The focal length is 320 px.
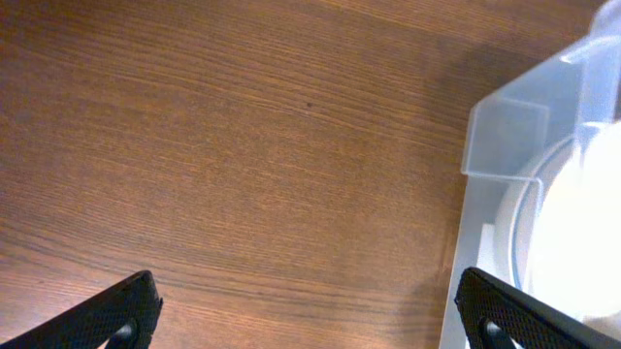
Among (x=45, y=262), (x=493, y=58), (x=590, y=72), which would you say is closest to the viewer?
(x=590, y=72)

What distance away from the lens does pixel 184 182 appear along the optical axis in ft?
0.874

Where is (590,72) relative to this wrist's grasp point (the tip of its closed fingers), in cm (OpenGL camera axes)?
(13.6, 8.4, -5.6)

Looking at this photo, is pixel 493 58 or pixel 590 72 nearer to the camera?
pixel 590 72

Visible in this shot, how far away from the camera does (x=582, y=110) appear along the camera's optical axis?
15.2cm

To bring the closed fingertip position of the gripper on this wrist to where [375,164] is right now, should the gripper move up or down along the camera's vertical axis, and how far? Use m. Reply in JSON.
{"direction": "up", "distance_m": 0.044}

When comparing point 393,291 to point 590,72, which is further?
point 393,291

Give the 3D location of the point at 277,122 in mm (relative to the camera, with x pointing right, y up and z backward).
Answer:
(-29, 46, -274)

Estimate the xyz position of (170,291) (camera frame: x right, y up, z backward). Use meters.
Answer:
(-0.118, -0.097, -0.262)

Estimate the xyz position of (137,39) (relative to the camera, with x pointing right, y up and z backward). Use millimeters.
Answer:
(-149, 117, -267)

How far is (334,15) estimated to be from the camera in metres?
0.282

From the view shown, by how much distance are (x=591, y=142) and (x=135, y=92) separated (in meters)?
0.310

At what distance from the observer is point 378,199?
27.9 centimetres

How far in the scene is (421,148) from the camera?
0.284 metres

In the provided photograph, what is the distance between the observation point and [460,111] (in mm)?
288

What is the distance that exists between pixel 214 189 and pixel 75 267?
130mm

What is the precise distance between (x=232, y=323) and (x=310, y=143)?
0.547 feet

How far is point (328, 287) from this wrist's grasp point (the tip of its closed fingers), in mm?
189

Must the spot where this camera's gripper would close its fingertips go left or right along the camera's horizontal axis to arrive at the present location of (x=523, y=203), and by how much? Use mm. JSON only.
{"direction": "right", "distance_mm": 133}

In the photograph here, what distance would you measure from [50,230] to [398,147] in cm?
30.2

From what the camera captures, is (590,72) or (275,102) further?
(275,102)

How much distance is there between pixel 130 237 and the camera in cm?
26.1

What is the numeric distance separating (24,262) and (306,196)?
236 mm

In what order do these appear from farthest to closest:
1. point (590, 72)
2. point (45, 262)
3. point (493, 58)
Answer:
point (493, 58)
point (45, 262)
point (590, 72)

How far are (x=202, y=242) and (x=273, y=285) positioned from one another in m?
0.070

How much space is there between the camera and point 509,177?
11.32 inches

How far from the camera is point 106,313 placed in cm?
7.1
